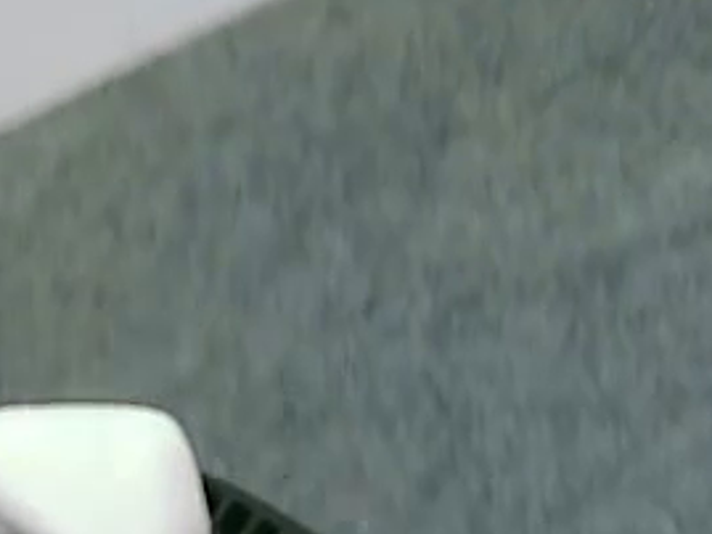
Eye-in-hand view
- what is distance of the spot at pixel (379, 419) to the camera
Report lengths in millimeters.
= 373
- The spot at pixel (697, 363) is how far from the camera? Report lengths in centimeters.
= 36.1
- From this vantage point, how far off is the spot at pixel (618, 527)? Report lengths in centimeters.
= 34.2
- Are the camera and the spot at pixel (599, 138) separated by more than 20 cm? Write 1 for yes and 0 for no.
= 1
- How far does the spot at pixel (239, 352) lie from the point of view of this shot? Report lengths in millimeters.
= 395
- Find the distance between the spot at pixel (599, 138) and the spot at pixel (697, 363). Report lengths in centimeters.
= 8.8
